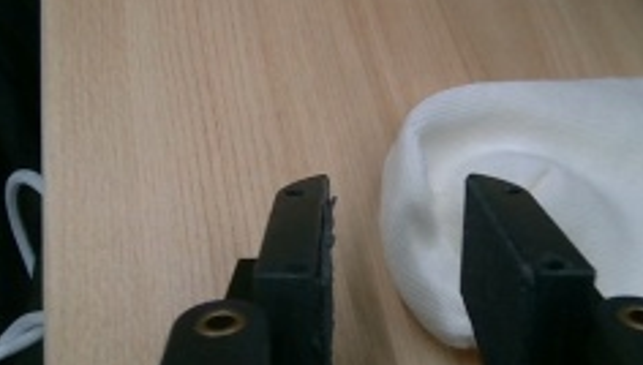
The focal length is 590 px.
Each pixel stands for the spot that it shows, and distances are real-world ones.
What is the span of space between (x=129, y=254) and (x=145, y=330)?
0.059ft

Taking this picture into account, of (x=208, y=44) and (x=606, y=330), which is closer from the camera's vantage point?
(x=606, y=330)

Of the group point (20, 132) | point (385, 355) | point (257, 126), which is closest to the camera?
point (385, 355)

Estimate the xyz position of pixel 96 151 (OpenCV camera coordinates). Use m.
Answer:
(-0.054, -0.008, 0.145)

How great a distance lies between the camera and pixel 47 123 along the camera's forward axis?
14.9cm

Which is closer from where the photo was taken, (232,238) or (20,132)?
(232,238)

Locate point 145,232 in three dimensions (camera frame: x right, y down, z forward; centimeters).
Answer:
(-3.9, 1.1, 13.5)

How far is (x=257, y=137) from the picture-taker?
0.148 metres

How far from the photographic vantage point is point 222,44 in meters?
0.162

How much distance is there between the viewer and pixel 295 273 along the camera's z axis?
0.070m

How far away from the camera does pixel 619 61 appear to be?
0.165 meters

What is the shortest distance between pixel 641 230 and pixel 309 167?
78 millimetres

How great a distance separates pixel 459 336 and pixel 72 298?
3.18 inches

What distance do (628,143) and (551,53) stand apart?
39 mm

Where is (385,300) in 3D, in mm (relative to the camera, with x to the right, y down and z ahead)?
(14, 25, 125)

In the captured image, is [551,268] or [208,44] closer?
[551,268]

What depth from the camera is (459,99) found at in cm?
13.9

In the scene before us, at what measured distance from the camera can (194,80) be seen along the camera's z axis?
0.512 ft

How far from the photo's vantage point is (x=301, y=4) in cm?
17.0

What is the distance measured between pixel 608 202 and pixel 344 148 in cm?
6.4

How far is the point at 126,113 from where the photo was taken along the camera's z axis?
15.1cm

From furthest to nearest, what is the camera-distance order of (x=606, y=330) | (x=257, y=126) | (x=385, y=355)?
(x=257, y=126) > (x=385, y=355) > (x=606, y=330)

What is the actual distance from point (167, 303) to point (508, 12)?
0.124 m
